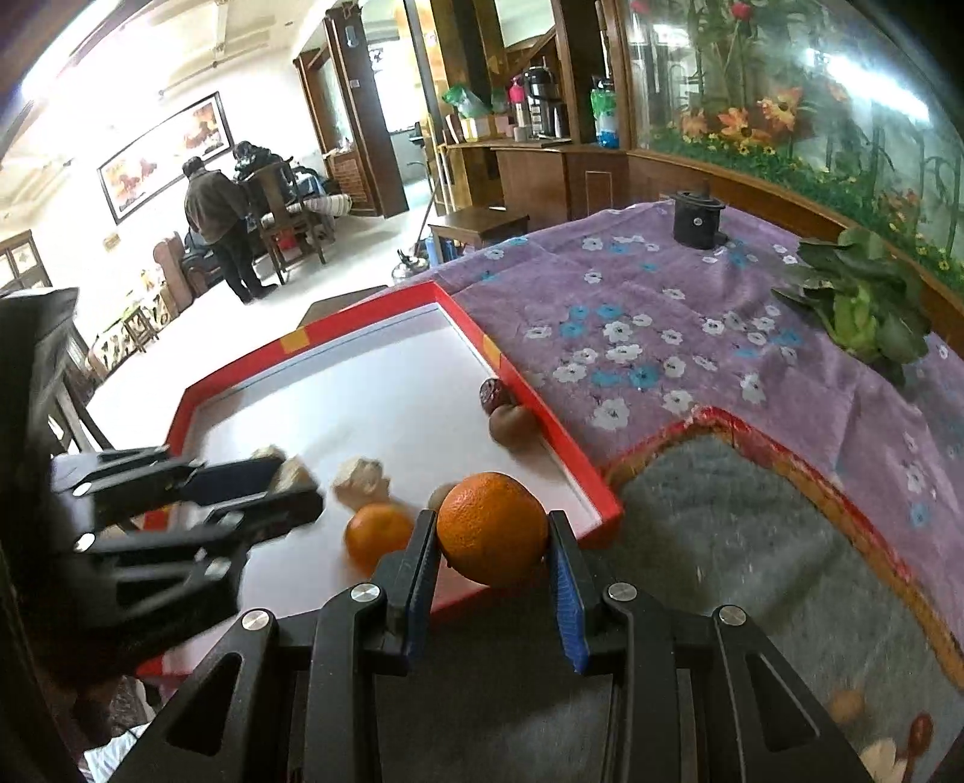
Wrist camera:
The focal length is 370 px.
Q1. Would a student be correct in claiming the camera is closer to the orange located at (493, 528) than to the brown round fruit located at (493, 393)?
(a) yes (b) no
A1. a

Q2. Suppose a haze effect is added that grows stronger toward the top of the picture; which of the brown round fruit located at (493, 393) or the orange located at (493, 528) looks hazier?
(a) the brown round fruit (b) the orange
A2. a

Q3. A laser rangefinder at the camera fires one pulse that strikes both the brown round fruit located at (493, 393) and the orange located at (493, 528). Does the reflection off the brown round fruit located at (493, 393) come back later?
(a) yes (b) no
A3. a

